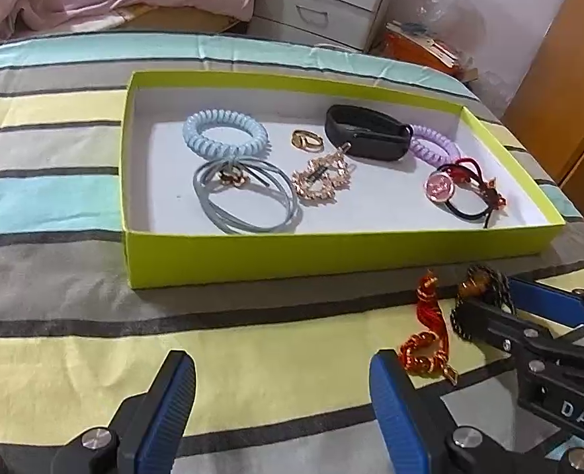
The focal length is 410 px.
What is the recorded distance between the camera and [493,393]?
6.90 inches

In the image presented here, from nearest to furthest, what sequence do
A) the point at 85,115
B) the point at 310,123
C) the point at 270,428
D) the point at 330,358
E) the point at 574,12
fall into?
the point at 270,428
the point at 330,358
the point at 85,115
the point at 310,123
the point at 574,12

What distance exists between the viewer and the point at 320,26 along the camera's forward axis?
3.815 feet

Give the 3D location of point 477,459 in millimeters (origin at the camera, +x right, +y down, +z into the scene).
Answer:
(38, 45, 67)

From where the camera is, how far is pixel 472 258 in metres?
0.232

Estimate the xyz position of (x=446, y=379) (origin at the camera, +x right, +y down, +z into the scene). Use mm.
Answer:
(75, 68, 176)

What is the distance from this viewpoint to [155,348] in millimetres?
152

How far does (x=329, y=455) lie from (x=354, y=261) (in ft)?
0.305

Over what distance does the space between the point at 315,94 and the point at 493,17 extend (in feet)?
4.920

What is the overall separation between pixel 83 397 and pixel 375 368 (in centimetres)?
10.6

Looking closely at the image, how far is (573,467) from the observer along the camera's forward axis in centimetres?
6.0

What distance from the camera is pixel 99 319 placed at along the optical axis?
152 mm

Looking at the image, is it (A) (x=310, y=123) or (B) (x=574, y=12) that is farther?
(B) (x=574, y=12)

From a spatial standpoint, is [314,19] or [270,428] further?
[314,19]

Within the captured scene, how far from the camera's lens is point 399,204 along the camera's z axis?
0.254m

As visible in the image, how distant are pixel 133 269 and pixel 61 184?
0.085 meters

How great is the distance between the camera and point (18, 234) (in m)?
0.167

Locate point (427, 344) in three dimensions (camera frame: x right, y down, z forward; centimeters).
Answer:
(6.5, 5.1, 18.2)

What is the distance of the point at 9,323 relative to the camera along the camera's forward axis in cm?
13.7

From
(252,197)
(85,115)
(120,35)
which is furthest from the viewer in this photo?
(120,35)

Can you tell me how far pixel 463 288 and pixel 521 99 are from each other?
150.9 cm

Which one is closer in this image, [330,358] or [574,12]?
[330,358]

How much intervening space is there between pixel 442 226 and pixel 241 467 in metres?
0.191
